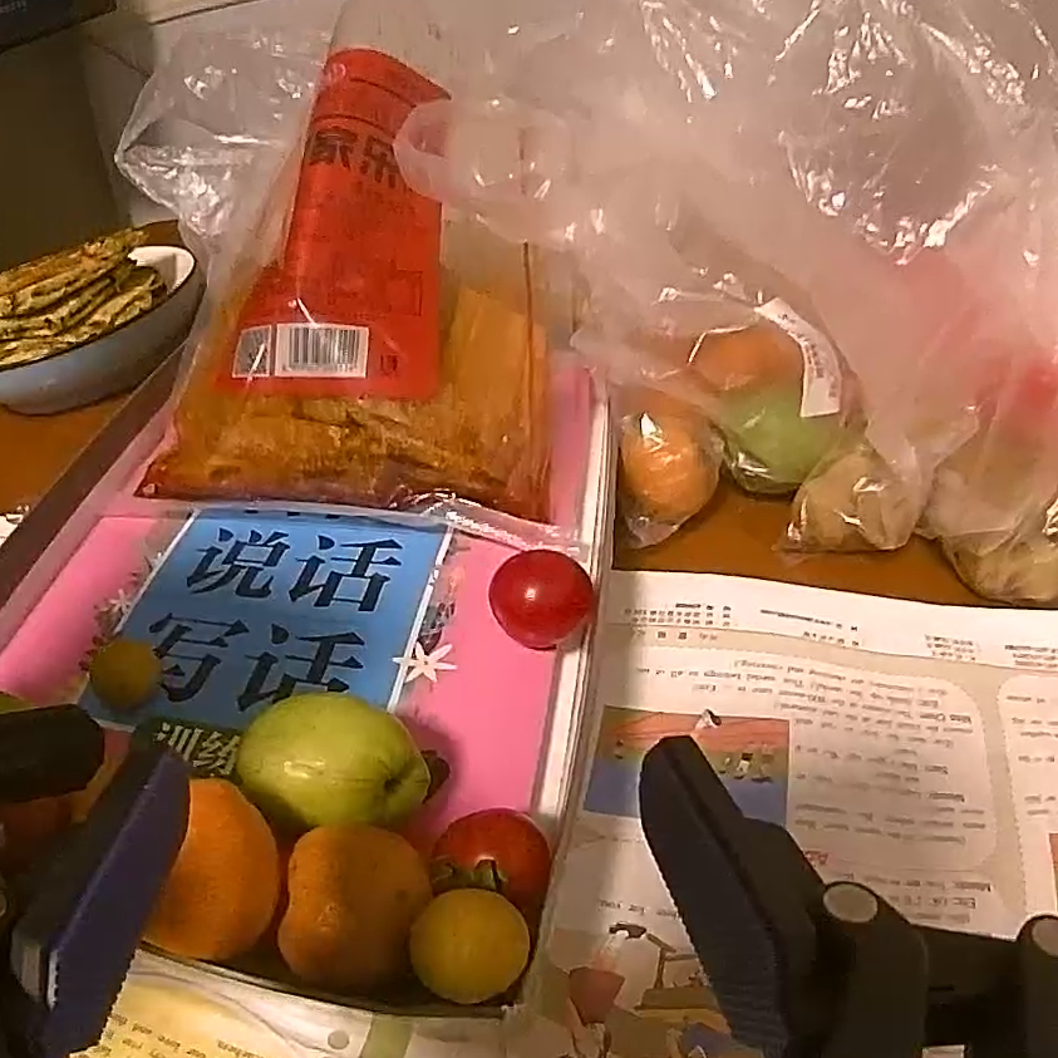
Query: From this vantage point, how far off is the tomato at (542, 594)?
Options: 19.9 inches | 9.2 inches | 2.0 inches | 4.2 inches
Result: 9.2 inches
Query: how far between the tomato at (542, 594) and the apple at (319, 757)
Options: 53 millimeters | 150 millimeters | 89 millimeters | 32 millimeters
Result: 89 millimeters
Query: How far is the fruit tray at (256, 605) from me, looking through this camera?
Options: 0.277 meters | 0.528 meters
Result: 0.277 meters
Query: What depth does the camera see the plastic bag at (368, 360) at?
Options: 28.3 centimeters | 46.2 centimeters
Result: 28.3 centimeters
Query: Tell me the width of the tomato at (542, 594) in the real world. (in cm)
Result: 3.1 centimeters
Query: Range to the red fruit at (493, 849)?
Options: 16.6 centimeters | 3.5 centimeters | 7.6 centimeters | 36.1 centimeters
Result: 16.6 centimeters
